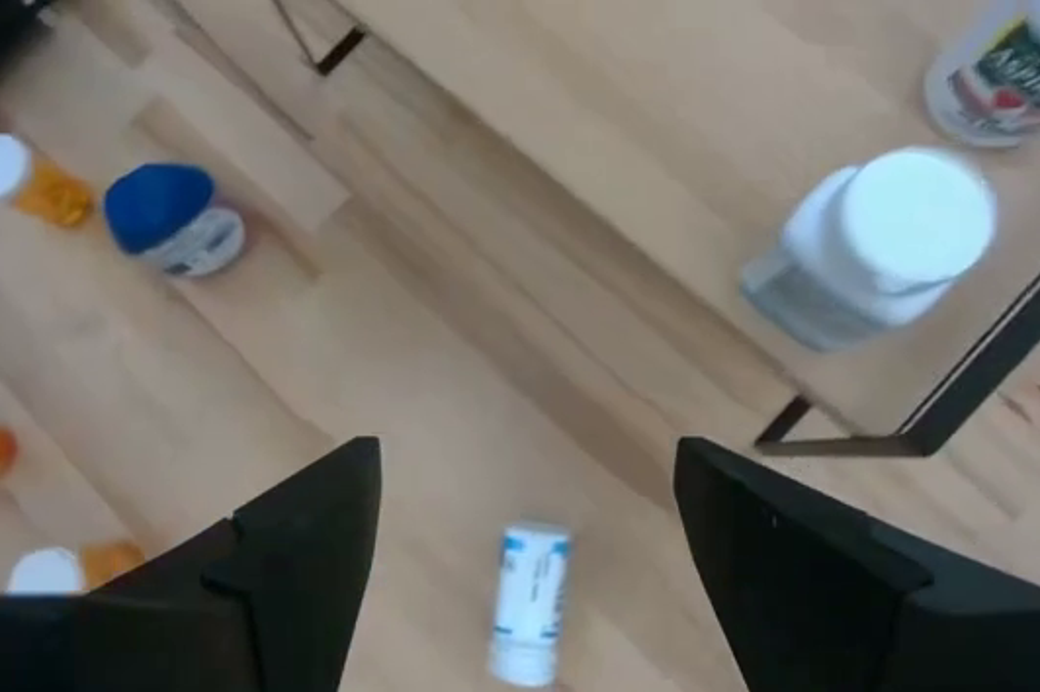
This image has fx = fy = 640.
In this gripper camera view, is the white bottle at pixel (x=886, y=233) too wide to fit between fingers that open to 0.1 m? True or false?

false

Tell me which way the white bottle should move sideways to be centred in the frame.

left

